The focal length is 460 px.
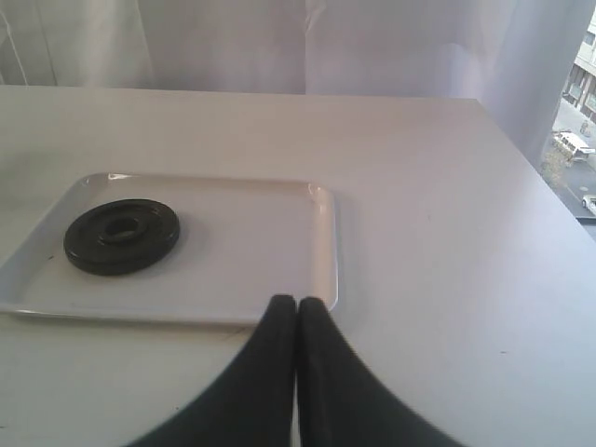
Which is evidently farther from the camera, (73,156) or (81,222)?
(73,156)

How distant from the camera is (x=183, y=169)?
46.2cm

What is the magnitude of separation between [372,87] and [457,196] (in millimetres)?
285

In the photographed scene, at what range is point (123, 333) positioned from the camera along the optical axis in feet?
0.937

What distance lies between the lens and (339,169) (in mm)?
454

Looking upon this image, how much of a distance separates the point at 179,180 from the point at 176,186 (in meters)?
0.010

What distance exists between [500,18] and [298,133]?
29.3cm

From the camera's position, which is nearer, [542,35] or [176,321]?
[176,321]

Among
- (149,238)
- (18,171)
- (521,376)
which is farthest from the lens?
(18,171)

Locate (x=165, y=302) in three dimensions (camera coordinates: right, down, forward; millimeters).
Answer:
(-89, 65, 310)

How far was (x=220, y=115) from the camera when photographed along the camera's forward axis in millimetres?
576

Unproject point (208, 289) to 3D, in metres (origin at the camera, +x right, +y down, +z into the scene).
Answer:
(-0.061, 0.058, 0.319)

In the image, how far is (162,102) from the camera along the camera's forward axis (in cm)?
61.1

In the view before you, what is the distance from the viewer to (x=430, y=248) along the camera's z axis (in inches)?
13.69

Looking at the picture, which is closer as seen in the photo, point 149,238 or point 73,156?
point 149,238

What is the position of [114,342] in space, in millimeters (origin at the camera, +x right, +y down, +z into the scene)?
(-111, 83, 280)

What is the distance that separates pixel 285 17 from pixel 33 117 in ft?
1.117

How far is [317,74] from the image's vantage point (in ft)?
2.098

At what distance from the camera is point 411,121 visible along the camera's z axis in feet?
1.798

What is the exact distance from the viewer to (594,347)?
0.885 feet

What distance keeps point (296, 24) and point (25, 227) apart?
405 mm

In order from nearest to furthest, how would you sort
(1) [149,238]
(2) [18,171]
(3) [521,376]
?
(3) [521,376] < (1) [149,238] < (2) [18,171]

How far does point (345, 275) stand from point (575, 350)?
5.62 inches
